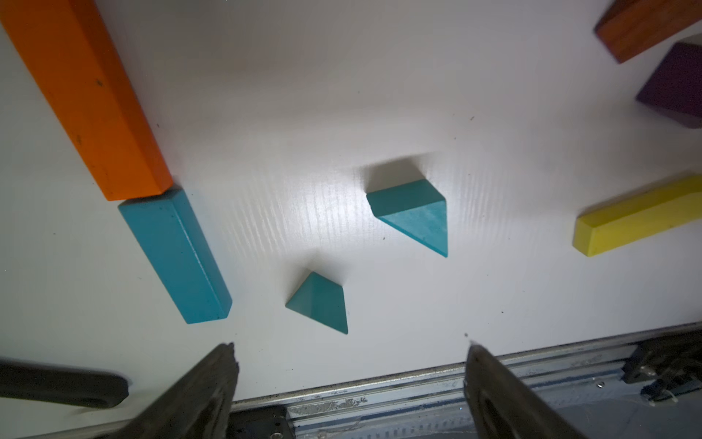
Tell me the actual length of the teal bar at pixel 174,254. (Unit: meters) roughly 0.090 metres
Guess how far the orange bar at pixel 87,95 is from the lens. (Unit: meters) roughly 0.107 metres
